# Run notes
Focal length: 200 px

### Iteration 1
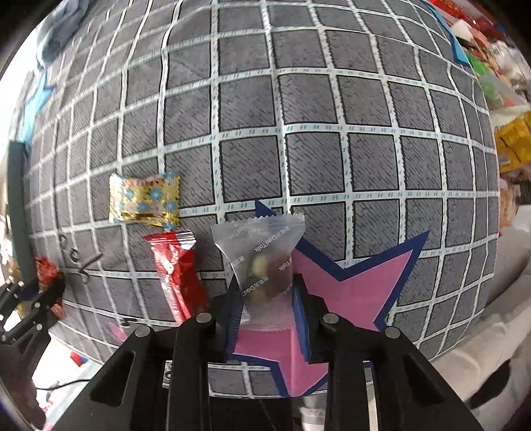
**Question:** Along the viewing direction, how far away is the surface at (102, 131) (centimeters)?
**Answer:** 11.8 cm.

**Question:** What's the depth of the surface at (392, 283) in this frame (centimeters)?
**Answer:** 14.5 cm.

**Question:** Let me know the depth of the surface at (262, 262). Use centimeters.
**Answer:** 10.9 cm.


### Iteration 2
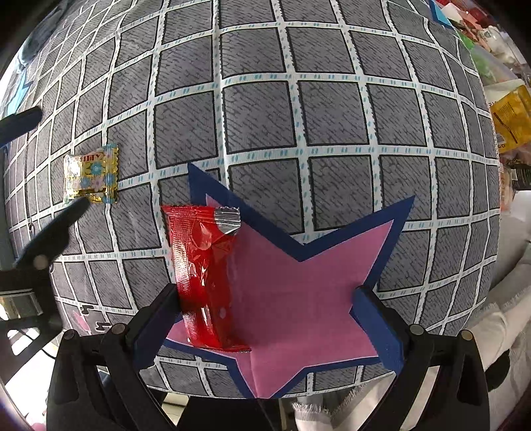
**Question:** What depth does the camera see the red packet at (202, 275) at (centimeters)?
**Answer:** 9.2 cm.

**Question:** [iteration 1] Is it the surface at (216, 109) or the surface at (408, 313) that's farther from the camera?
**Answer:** The surface at (408, 313).

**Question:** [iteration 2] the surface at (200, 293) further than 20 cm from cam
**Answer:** Nope.

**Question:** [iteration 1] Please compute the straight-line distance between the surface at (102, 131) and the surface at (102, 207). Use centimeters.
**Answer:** 6.5 cm.

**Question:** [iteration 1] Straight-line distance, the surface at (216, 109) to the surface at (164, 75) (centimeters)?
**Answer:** 6.1 cm.

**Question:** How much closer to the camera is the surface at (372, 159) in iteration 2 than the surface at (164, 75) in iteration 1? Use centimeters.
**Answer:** 2.1 cm.

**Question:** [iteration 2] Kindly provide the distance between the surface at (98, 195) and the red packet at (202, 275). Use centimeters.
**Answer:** 9.3 cm.

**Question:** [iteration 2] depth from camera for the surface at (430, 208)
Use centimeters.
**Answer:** 9.6 cm.

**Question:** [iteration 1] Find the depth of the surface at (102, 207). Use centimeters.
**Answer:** 13.1 cm.

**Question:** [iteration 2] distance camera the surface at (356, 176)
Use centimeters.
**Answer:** 9.7 cm.

